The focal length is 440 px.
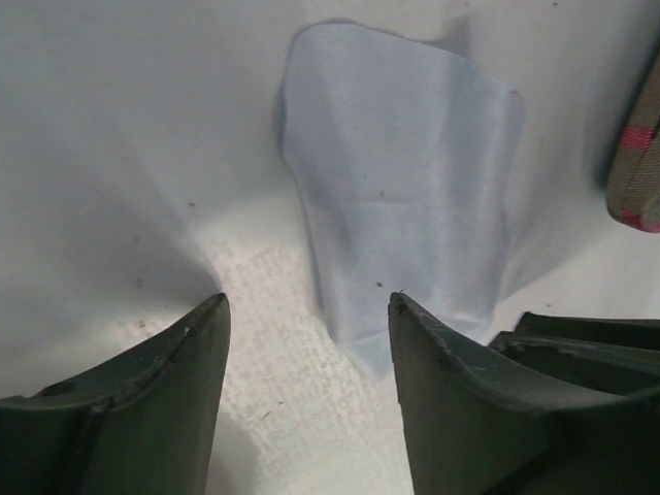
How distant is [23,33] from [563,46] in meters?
0.18

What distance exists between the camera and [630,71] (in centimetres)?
20.0

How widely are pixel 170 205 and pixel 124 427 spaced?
0.246 feet

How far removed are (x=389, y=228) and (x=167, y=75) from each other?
9.5 cm

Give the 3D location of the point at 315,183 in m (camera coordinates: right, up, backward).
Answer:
(-0.005, 0.021, -0.147)

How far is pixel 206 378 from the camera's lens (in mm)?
113

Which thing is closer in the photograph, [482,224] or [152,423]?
[152,423]

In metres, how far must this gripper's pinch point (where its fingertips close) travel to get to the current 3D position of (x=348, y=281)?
0.03

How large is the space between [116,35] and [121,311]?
3.07 inches

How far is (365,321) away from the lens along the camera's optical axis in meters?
0.19

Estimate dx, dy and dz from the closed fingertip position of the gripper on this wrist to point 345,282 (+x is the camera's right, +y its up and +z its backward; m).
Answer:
(0.013, 0.005, -0.024)

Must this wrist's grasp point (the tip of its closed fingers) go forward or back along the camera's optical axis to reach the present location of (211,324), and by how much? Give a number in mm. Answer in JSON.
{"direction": "back", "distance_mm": 29}

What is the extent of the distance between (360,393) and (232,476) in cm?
6.8

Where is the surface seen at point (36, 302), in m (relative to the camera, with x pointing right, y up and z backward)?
(-0.082, -0.016, -0.120)

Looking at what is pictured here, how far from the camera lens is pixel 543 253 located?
23.2 centimetres

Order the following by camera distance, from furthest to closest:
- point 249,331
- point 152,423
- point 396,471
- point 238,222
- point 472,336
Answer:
point 396,471 → point 472,336 → point 249,331 → point 238,222 → point 152,423

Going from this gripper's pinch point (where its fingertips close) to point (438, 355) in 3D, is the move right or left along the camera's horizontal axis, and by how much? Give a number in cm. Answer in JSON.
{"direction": "right", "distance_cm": 3.0}

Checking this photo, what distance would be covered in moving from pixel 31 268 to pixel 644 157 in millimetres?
238

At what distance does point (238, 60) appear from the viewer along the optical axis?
11.8 cm

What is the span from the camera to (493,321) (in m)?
0.24

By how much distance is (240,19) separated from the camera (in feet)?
0.38

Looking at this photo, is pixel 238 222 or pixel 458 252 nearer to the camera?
pixel 238 222

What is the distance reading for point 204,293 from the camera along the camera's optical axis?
0.475ft

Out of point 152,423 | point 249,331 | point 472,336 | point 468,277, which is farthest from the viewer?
point 472,336

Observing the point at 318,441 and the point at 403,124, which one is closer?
the point at 403,124

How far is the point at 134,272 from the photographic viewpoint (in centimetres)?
13.0

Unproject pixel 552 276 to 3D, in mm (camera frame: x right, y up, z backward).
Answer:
(121, -16, -246)
